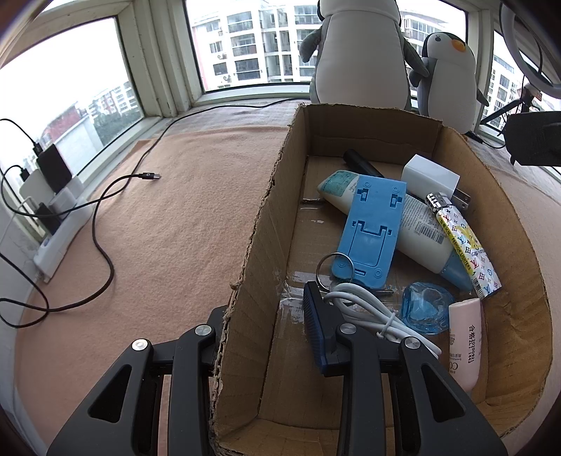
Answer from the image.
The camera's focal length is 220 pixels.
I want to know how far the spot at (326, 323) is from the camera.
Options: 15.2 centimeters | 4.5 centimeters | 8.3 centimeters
8.3 centimeters
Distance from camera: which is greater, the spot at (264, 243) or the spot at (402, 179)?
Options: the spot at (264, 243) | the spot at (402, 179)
the spot at (402, 179)
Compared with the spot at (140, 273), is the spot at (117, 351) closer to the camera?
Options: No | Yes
Yes
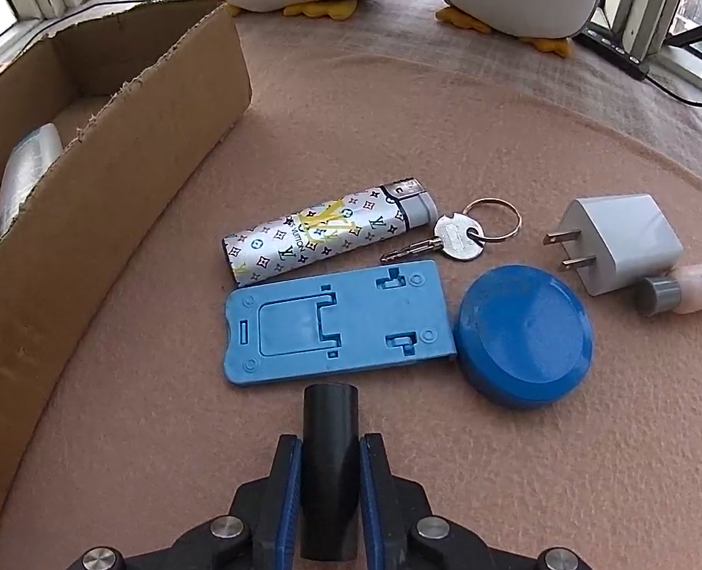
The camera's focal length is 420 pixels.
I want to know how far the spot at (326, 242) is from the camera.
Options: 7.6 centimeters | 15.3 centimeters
15.3 centimeters
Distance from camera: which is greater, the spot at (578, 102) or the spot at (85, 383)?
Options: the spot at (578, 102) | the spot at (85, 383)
the spot at (578, 102)
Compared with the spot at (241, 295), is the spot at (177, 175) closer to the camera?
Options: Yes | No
No
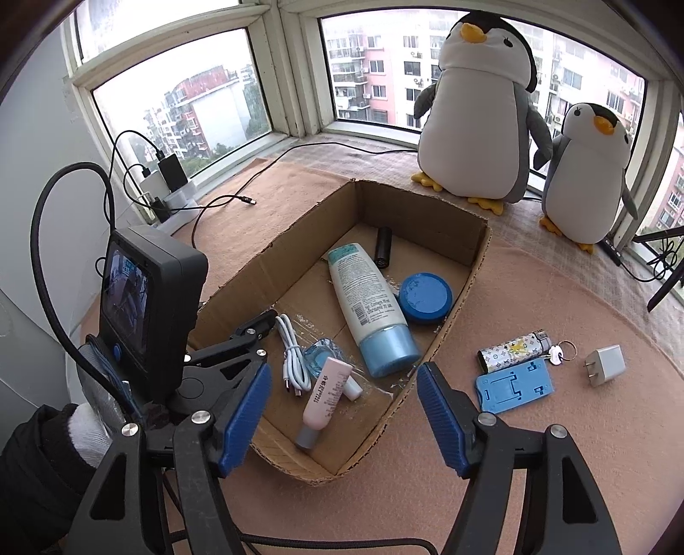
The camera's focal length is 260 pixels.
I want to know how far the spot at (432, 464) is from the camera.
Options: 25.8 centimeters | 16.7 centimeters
16.7 centimeters
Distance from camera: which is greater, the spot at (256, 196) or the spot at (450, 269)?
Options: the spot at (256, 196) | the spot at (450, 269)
the spot at (256, 196)
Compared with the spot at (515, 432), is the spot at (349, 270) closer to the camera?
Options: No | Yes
No
